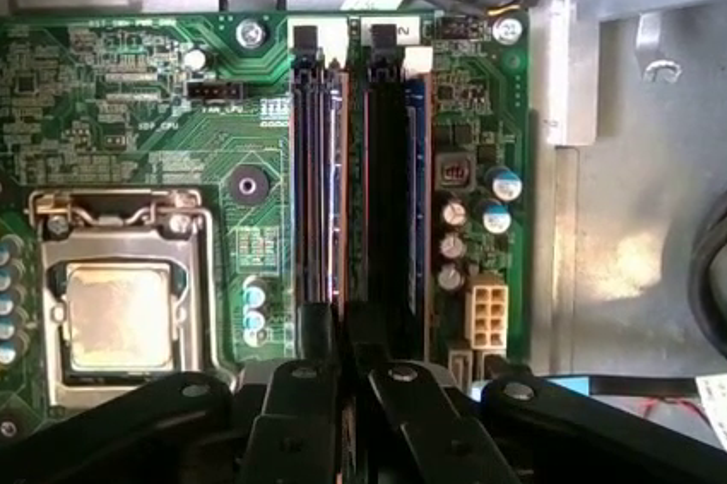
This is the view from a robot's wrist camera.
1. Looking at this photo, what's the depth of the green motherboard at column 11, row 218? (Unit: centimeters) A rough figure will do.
About 20 centimeters from the camera.
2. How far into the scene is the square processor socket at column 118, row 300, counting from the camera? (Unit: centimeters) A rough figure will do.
I'd say 20 centimeters.
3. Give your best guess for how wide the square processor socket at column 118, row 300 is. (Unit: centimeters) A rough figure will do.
I'd put it at 3 centimeters.
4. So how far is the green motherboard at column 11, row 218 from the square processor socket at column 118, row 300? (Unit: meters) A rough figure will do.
I'd say 0.04 meters.
